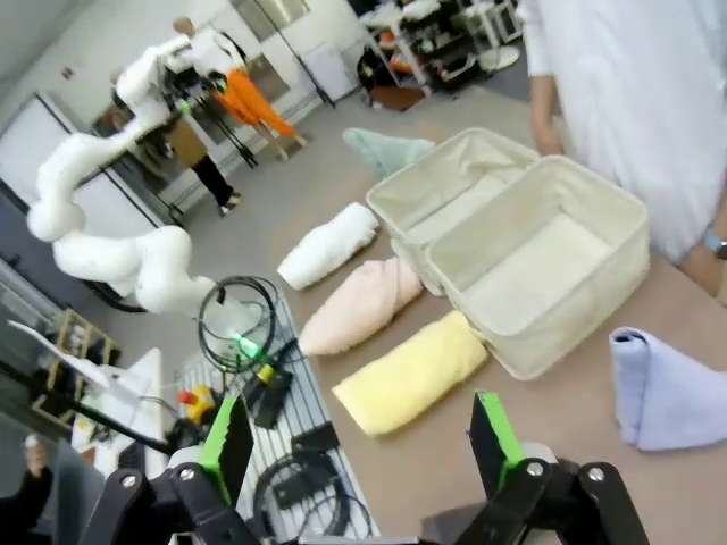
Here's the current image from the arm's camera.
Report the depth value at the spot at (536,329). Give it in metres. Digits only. 0.47
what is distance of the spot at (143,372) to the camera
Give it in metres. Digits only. 1.22
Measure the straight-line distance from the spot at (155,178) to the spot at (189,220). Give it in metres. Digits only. 0.70
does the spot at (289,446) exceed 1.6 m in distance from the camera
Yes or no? no
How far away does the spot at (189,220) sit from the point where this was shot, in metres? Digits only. 4.28
